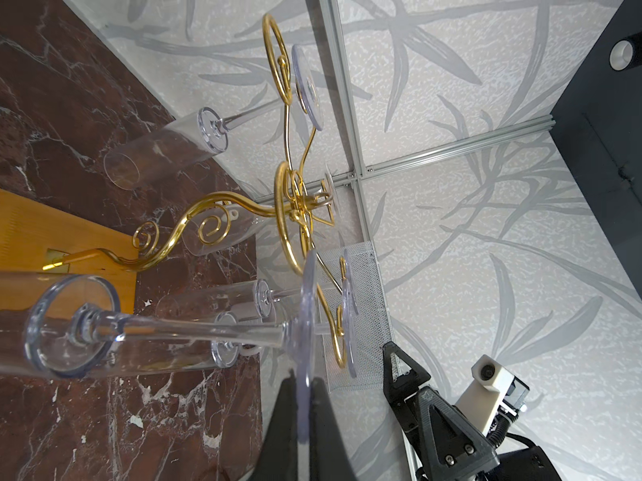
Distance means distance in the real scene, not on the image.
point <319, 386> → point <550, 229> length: 92 cm
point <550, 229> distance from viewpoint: 77 cm
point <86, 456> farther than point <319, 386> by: 22 cm
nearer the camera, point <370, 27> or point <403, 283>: point <370, 27>
